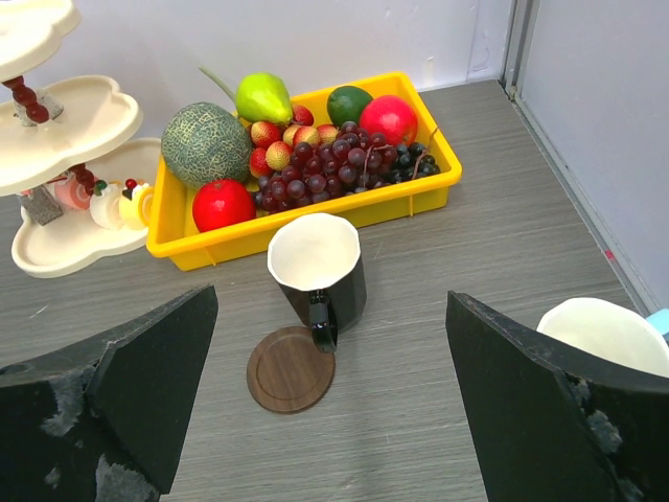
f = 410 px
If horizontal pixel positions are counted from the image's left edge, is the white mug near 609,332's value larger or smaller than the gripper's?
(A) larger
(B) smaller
A
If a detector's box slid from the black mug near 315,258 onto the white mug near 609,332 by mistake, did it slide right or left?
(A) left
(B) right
B
